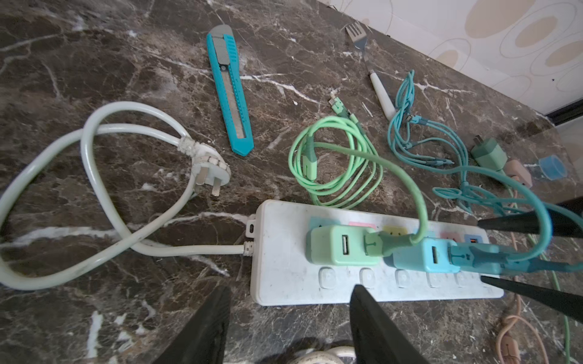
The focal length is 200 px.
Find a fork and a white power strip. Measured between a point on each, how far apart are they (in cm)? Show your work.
Fork: at (355, 31), depth ≈ 34.1 cm
White power strip: at (288, 281), depth ≈ 16.3 cm
Difference across the image ≈ 33.1 cm
Depth difference = 34.1 - 16.3 = 17.8 cm
Straight-line distance = √(difference across the image² + depth difference²) = √(33.1² + 17.8²) = 37.6 cm
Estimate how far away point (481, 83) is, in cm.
47.6
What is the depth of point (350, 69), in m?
0.32
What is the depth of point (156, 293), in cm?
15.7
